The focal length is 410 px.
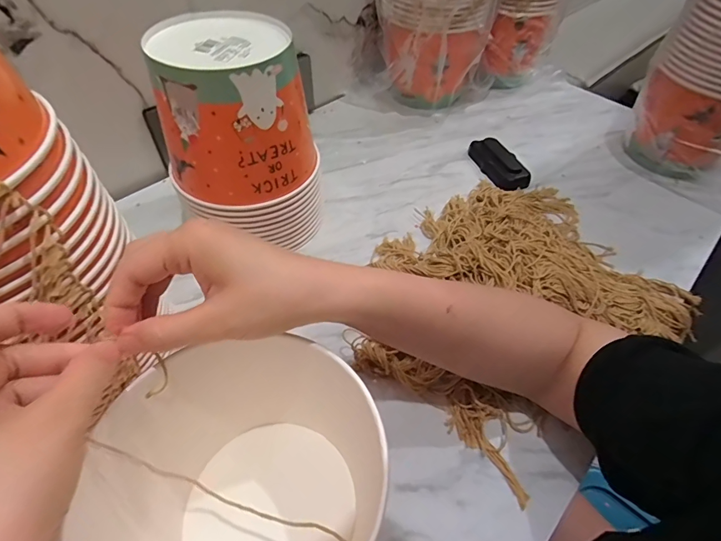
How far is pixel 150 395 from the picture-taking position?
26.5cm

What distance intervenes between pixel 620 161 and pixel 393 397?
528 mm

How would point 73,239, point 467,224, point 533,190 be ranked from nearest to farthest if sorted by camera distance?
point 73,239, point 467,224, point 533,190

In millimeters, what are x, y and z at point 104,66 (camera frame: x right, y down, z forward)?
(-281, -225, 469)

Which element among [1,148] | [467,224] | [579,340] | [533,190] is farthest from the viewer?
[533,190]

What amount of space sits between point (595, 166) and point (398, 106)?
0.34m

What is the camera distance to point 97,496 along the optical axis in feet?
0.77

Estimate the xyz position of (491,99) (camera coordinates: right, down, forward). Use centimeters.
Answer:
(24.2, -31.4, 75.3)

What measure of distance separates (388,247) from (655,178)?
43.8 cm

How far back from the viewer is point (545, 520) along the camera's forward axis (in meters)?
0.33

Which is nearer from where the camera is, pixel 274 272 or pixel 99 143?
pixel 274 272

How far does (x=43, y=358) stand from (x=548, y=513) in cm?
36.7

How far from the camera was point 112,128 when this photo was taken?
19.77 inches

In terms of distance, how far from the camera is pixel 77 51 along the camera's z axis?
0.45 metres

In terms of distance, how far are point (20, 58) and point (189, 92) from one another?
20.3cm

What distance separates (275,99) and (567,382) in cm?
34.9

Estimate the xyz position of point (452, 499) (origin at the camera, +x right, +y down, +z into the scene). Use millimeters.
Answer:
(76, 188, 338)

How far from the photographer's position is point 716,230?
1.767ft

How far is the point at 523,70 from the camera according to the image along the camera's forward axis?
739 millimetres

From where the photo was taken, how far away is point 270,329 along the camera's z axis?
0.24 m

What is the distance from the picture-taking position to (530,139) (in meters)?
0.66

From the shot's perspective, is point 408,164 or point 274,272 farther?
point 408,164

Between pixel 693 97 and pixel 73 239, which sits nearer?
pixel 73 239
